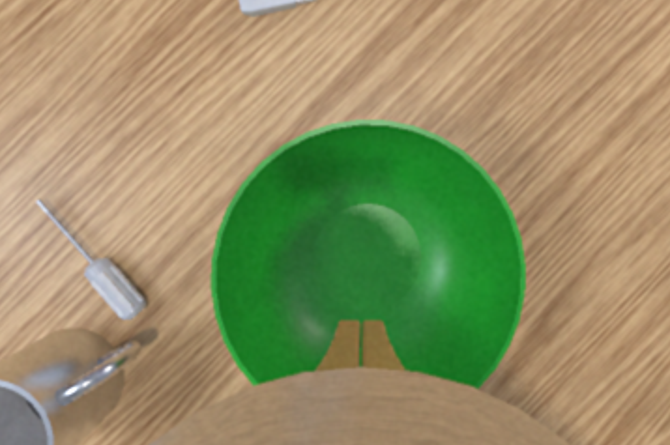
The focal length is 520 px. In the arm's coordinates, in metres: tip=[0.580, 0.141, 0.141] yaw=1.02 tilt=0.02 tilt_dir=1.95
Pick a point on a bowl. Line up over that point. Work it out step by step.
Bowl: at (369, 255)
Spot straight below the gripper: (358, 239)
Offset right in the picture: about 0.008 m
Offset up in the picture: about -0.011 m
Picture right, in the arm's axes = (cos(yaw), sin(yaw)) = (cos(1.02), sin(1.02)) = (0.523, 0.852)
Picture up, in the arm's axes = (-sin(yaw), cos(yaw)) = (-0.852, 0.523)
Move = offset right * picture right + offset up * picture up = 0.008 * (0.523, 0.852) + (-0.011) * (-0.852, 0.523) = (0.014, 0.001) m
New position = tip + move = (0.580, 0.141) + (0.014, 0.001) = (0.594, 0.142) m
Length of the move = sqrt(0.014^2 + 0.001^2) = 0.014 m
Lined up before moving (within 0.02 m)? 0.014 < 0.02, so yes
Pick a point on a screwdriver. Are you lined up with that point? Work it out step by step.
Screwdriver: at (105, 279)
Spot straight below the gripper: (358, 239)
Offset right in the picture: about -0.169 m
Offset up in the picture: about -0.025 m
Picture right, in the arm's axes = (cos(yaw), sin(yaw)) = (cos(1.02), sin(1.02)) = (0.523, 0.852)
Picture up, in the arm's axes = (-sin(yaw), cos(yaw)) = (-0.852, 0.523)
Move = offset right * picture right + offset up * picture up = -0.169 * (0.523, 0.852) + (-0.025) * (-0.852, 0.523) = (-0.067, -0.157) m
New position = tip + move = (0.580, 0.141) + (-0.067, -0.157) = (0.513, -0.016) m
Length of the move = sqrt((-0.067)^2 + (-0.157)^2) = 0.171 m
Lined up (within 0.02 m)? 0.171 >= 0.02, so no
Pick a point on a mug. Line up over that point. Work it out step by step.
Mug: at (4, 430)
Spot straight below the gripper: (358, 239)
Offset right in the picture: about -0.225 m
Offset up in the picture: about -0.118 m
Picture right, in the arm's axes = (cos(yaw), sin(yaw)) = (cos(1.02), sin(1.02)) = (0.523, 0.852)
Picture up, in the arm's axes = (-sin(yaw), cos(yaw)) = (-0.852, 0.523)
Move = offset right * picture right + offset up * picture up = -0.225 * (0.523, 0.852) + (-0.118) * (-0.852, 0.523) = (-0.017, -0.253) m
New position = tip + move = (0.580, 0.141) + (-0.017, -0.253) = (0.563, -0.112) m
Length of the move = sqrt((-0.017)^2 + (-0.253)^2) = 0.254 m
Lined up before moving (within 0.02 m)? 0.254 >= 0.02, so no
